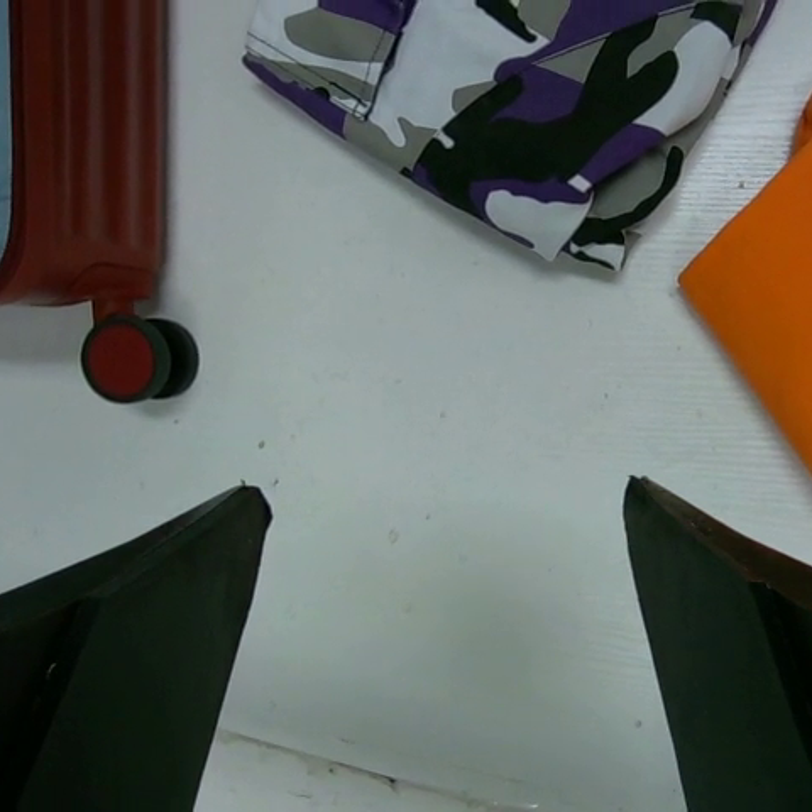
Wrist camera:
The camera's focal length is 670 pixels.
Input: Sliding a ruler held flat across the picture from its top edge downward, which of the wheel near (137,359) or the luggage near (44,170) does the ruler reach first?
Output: the luggage
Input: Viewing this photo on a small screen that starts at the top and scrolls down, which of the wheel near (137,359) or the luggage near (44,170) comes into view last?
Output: the wheel
